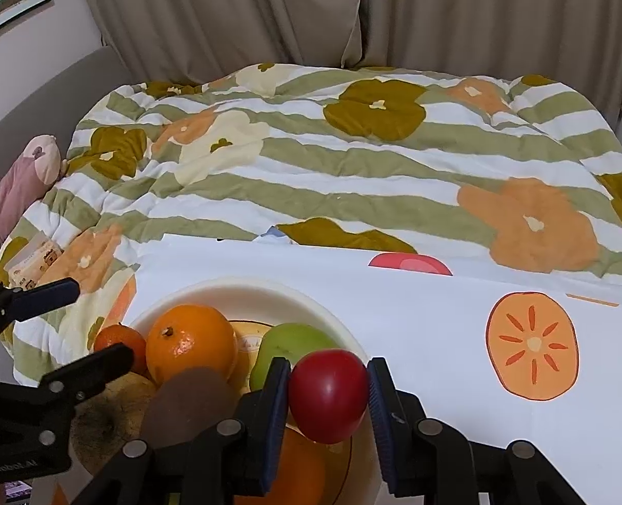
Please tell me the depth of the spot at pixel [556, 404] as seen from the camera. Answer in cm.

Depth: 14.3 cm.

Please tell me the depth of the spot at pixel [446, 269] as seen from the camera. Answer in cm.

Depth: 23.9 cm.

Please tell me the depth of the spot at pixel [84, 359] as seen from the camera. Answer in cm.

Depth: 11.4 cm.

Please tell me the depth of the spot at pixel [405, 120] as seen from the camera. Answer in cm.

Depth: 65.1 cm.

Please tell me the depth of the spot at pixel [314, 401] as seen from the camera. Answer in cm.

Depth: 10.4 cm.

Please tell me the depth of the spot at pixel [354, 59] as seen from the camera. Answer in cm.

Depth: 91.0 cm.

